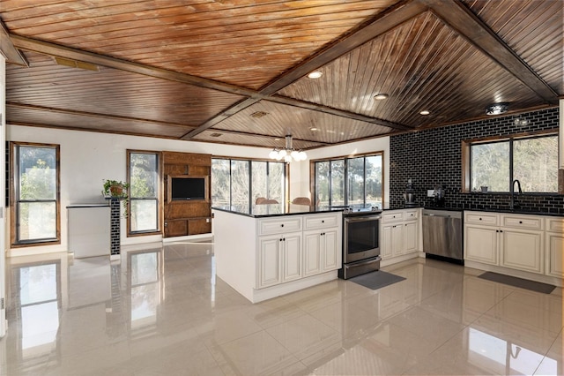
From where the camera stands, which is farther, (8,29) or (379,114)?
(379,114)

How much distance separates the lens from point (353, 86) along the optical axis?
131 inches

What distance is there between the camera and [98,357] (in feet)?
6.92

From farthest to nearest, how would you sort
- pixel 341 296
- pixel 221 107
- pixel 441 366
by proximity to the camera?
pixel 221 107 → pixel 341 296 → pixel 441 366

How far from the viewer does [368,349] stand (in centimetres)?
222

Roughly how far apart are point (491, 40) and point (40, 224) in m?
7.53

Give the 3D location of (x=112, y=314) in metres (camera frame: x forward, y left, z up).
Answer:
(2.82, 1.76, -1.31)

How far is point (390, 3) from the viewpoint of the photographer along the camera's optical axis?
6.10 feet

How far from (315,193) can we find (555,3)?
6.97 meters

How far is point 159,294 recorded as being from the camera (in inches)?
132

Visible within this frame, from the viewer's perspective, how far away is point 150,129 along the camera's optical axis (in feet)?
19.0

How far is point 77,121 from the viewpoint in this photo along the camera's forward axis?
509 centimetres

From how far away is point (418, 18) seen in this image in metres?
2.00

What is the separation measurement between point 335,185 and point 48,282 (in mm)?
6478

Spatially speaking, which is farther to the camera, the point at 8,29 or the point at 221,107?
the point at 221,107

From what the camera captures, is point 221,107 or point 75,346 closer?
point 75,346

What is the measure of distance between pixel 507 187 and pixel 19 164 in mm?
8806

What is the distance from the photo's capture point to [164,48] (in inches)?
96.7

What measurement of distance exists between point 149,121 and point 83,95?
142 cm

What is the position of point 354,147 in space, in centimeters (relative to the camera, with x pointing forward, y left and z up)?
(711, -190, 105)

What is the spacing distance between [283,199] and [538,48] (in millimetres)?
7119

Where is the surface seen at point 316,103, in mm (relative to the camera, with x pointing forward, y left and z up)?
(4047, -517, 1250)

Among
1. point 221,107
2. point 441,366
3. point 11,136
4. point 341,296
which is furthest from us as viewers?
point 11,136
